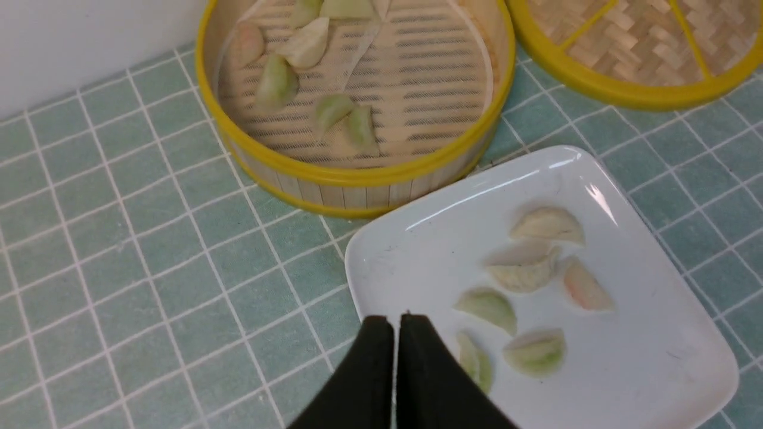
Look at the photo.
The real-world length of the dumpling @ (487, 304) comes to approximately 4 cm.
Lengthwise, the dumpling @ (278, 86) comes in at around 5 cm.
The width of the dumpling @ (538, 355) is 3 cm.
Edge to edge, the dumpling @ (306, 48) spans 3 cm.
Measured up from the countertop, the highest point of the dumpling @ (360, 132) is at 4 cm.
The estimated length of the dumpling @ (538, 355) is 5 cm.
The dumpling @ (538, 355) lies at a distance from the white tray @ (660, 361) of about 9 cm.
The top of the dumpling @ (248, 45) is 4 cm above the countertop.
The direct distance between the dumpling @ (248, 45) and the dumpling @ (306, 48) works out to 5 cm.
